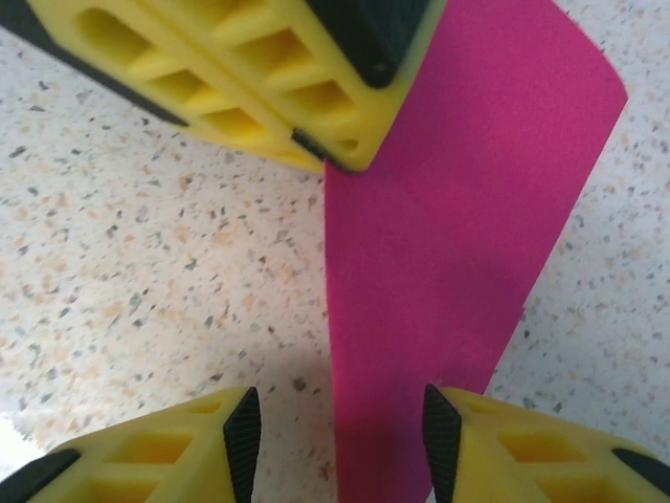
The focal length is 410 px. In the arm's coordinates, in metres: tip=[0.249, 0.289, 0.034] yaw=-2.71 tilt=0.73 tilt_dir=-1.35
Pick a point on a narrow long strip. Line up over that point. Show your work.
Narrow long strip: pixel (450, 262)
Going straight down, the gripper lands at: (330, 400)
Error right in the image ≈ 0.036 m
Error up in the image ≈ 0.038 m
Image right, in the arm's axes = (cos(yaw), sin(yaw)) = (cos(-2.71), sin(-2.71)) = (-0.908, -0.418)
Image up, in the arm's axes = (-sin(yaw), cos(yaw)) = (0.418, -0.908)
Move = error right × image right + error up × image up = 0.036 × (-0.908, -0.418) + 0.038 × (0.418, -0.908) = (-0.017, -0.050) m
New position = tip + move = (0.249, 0.289) + (-0.017, -0.050) = (0.232, 0.239) m
Distance to move = √((-0.017)² + (-0.050)²) = 0.053 m
Already lined up (within 0.02 m)? 0.053 ≥ 0.02, so no
